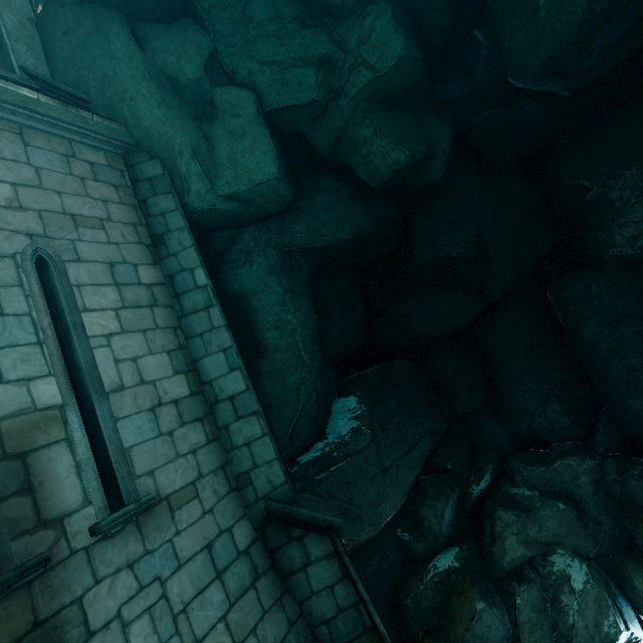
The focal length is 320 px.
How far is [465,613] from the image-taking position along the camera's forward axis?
8570 millimetres

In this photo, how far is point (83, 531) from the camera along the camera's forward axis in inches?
115

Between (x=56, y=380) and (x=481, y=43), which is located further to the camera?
(x=481, y=43)

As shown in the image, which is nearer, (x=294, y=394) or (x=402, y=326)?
(x=294, y=394)

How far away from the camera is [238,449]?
428 cm

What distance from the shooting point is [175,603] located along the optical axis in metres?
3.17

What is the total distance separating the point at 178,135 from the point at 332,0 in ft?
10.7

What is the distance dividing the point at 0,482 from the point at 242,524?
246 cm

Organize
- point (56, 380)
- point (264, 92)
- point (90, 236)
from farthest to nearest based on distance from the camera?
1. point (264, 92)
2. point (90, 236)
3. point (56, 380)

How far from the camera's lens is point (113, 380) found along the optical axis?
3629 millimetres

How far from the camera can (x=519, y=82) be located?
6.47 m

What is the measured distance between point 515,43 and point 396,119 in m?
2.82

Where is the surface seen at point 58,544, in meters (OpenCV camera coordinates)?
(-2.26, 1.91, 2.77)

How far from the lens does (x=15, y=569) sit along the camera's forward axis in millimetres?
2504

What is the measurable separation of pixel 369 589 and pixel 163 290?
33.4 ft

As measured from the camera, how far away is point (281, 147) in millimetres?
5613

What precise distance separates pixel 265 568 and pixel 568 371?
33.1ft

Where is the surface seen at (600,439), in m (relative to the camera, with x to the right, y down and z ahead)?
(8.31, 3.52, 9.58)

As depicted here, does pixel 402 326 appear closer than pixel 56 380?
No

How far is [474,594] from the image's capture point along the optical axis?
8.67m

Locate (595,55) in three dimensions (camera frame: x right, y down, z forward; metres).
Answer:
(4.62, -4.48, 5.42)

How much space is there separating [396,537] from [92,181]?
1144 cm

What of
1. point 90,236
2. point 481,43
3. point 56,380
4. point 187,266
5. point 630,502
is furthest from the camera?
point 630,502
